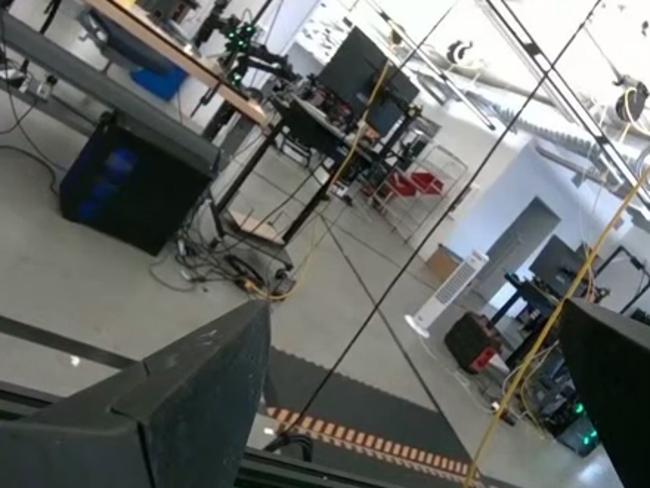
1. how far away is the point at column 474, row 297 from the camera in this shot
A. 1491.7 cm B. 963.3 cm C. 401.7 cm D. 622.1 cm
C
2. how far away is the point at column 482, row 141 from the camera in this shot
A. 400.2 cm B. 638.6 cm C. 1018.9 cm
A
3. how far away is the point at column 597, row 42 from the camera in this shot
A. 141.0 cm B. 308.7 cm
B
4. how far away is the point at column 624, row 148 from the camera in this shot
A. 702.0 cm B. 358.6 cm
B
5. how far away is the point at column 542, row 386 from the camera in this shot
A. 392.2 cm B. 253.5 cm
A
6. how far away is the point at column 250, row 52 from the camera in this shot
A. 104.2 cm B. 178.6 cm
B
